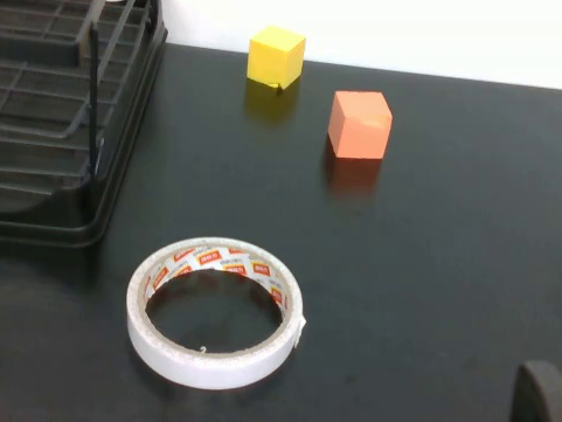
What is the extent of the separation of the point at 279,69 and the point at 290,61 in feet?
0.040

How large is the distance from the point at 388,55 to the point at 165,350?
0.436 meters

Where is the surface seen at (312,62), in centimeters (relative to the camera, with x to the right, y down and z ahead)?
(3.0, -14.3, 68.6)

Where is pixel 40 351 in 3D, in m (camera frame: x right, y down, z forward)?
(-0.128, 0.075, 0.378)

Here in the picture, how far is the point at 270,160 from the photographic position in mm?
552

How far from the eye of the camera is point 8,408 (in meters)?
0.349

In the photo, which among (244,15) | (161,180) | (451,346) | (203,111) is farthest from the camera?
(244,15)

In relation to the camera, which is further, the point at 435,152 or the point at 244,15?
the point at 244,15

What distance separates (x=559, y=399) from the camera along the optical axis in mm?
100

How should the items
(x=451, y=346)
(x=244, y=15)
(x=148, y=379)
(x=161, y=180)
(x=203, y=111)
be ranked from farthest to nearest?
(x=244, y=15) > (x=203, y=111) > (x=161, y=180) > (x=451, y=346) > (x=148, y=379)

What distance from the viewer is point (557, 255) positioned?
52.2 centimetres

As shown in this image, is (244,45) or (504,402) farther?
(244,45)

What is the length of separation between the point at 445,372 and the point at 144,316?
17.9cm

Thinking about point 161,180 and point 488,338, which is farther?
point 161,180

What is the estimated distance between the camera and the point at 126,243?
0.453 meters

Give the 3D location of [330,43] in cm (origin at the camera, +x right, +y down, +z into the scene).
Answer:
(4.8, -16.3, 69.6)

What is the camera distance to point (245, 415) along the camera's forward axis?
14.61 inches

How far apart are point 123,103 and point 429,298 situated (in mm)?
263

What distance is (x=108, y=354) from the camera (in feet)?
1.263

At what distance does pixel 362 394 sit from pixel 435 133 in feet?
0.979

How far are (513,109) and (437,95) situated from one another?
7.4cm

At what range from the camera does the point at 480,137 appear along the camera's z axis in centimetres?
63.1

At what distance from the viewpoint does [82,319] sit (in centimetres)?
39.9
